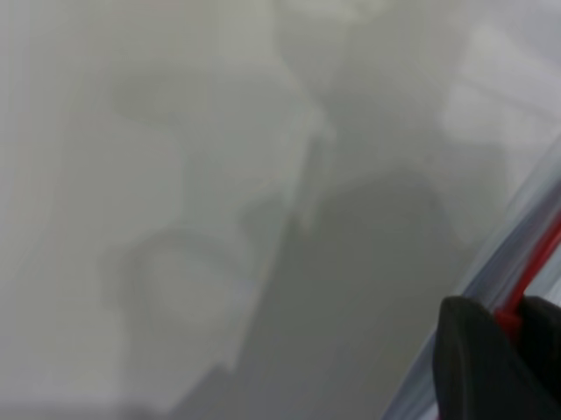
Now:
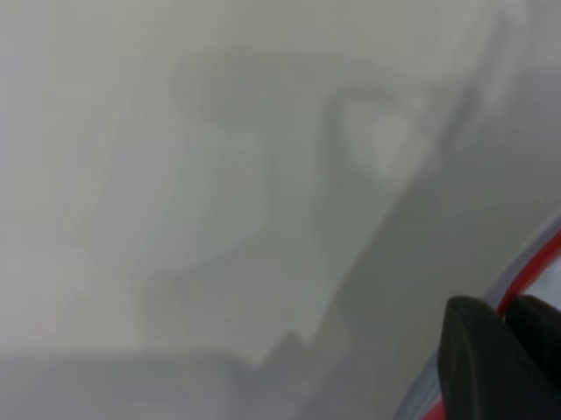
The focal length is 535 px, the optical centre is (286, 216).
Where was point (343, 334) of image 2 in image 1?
out of view
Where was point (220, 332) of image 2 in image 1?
out of view
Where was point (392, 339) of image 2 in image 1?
out of view
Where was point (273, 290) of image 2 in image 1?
out of view
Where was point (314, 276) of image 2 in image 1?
out of view
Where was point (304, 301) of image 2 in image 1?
out of view
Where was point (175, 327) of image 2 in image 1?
out of view
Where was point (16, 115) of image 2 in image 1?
out of view
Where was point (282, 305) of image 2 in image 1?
out of view
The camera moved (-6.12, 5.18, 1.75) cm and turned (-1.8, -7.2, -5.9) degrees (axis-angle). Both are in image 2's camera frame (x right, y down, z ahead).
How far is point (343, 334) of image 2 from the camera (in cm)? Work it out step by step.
Match in image 1: out of view, so can't triangulate
Estimated depth ≈ 19.7 cm
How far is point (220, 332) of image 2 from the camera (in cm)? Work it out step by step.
Match in image 1: out of view, so can't triangulate
Estimated depth ≈ 18.5 cm
